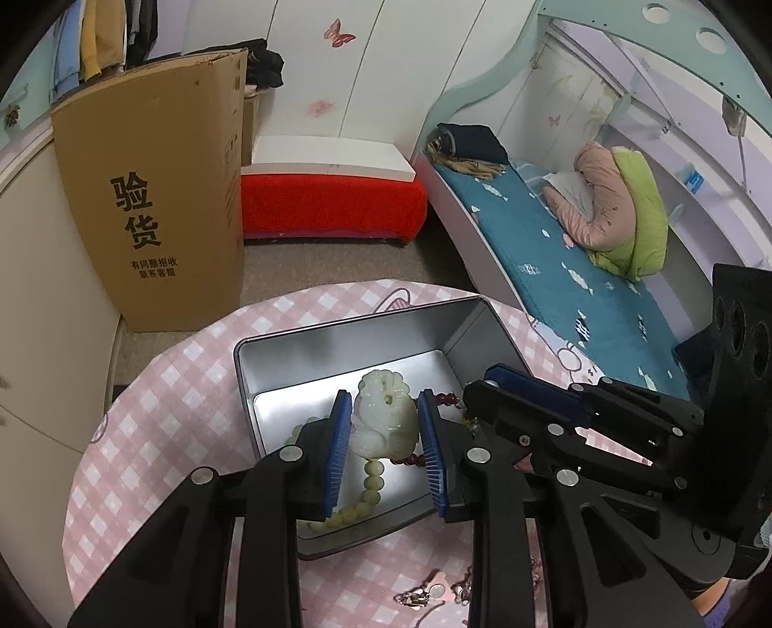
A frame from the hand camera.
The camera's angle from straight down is 39 degrees.
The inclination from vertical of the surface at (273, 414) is 86 degrees.
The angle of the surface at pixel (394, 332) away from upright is 1 degree.
